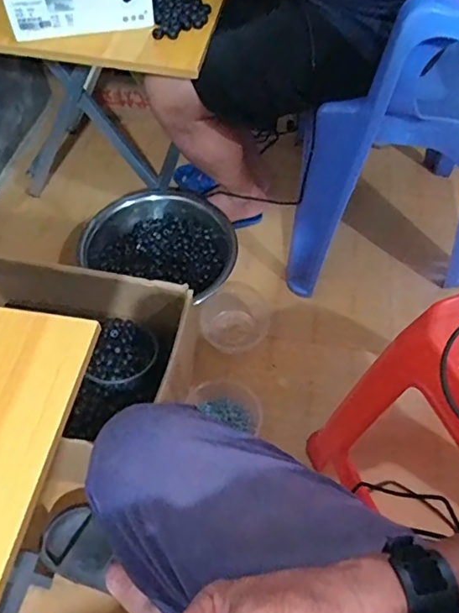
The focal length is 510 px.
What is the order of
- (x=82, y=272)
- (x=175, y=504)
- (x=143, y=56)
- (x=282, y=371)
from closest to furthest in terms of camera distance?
(x=175, y=504), (x=143, y=56), (x=82, y=272), (x=282, y=371)

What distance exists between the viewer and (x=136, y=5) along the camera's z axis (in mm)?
730

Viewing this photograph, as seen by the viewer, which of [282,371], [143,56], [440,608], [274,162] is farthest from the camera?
[274,162]

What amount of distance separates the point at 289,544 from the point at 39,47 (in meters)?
0.71

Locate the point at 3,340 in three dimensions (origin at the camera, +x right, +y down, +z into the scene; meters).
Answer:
(-0.204, 0.030, 0.477)

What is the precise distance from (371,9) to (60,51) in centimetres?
43.8

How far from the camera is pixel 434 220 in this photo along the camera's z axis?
1246mm

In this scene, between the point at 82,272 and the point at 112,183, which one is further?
the point at 112,183

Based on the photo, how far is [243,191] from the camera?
1.06 meters

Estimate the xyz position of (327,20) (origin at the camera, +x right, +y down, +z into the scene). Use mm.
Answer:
(143, -414, 720)

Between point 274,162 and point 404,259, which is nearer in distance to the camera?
point 404,259

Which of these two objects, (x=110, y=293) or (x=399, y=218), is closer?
(x=110, y=293)

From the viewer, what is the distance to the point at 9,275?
894 millimetres

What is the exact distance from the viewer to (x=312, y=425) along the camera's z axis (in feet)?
3.09

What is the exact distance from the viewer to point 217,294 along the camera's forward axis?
105.7cm

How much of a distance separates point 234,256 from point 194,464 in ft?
2.35

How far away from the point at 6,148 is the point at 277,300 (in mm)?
734

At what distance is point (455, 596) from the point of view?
315mm

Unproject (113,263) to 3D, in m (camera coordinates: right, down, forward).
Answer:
(-0.238, -0.090, 1.069)

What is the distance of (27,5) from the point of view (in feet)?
2.29

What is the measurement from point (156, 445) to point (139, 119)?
1.06m

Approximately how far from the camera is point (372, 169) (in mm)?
1206

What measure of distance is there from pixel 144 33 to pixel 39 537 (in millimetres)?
764
